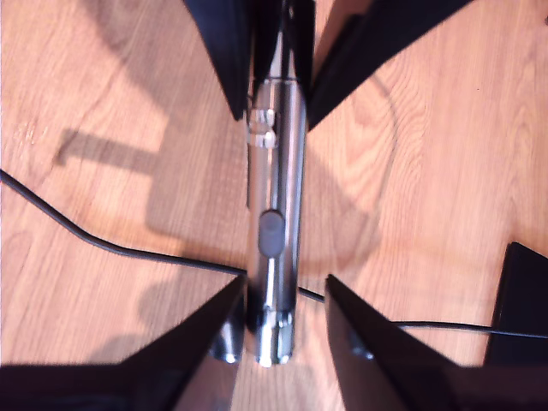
From the lens, point (167,285) is about 21.8 cm away.
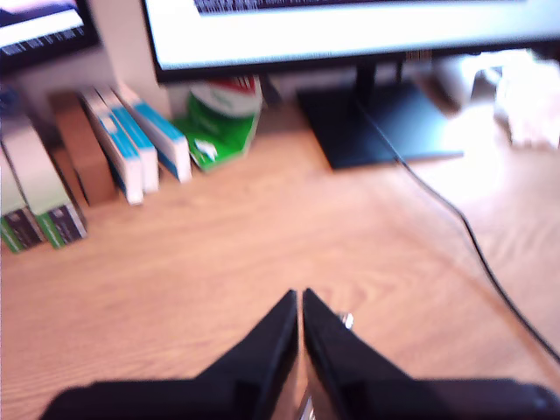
From the lens, point (525,80) is about 53.7 cm away.
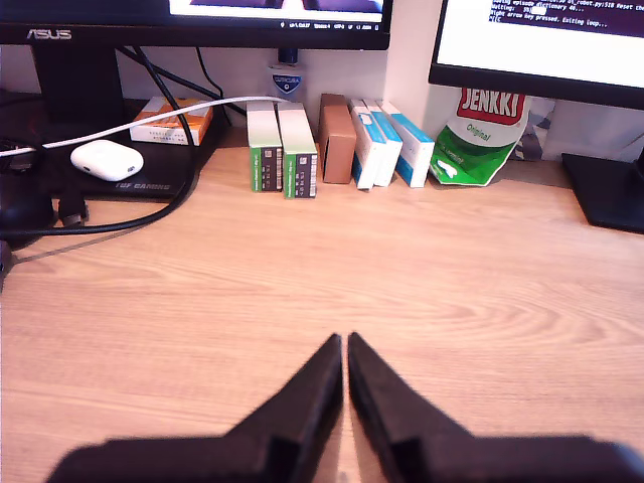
From the lens, point (345,182) is about 49.2 cm away.
